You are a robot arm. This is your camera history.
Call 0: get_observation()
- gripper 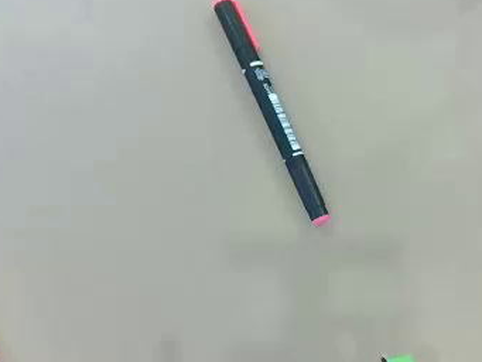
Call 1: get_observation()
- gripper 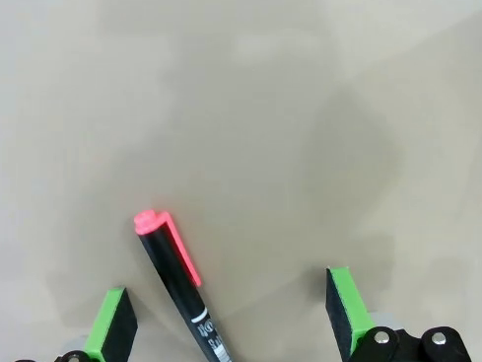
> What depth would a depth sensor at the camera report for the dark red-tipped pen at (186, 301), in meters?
0.138 m.
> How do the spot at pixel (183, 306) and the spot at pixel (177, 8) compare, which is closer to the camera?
The spot at pixel (177, 8).
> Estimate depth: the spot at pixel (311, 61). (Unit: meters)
0.122 m.
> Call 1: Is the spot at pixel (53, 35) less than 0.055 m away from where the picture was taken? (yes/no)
No.
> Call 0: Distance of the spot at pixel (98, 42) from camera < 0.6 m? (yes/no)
Yes.
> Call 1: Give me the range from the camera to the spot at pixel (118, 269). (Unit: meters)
0.142 m.
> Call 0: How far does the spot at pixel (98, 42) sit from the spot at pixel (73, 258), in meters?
0.127 m.
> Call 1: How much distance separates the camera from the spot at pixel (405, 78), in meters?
0.126 m.
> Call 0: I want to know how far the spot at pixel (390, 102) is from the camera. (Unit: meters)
0.257 m.
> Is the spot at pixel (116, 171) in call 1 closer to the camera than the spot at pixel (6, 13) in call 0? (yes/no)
Yes.
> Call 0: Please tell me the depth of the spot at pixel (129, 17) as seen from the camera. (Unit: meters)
0.290 m.
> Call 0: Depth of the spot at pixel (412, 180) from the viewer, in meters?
0.247 m.
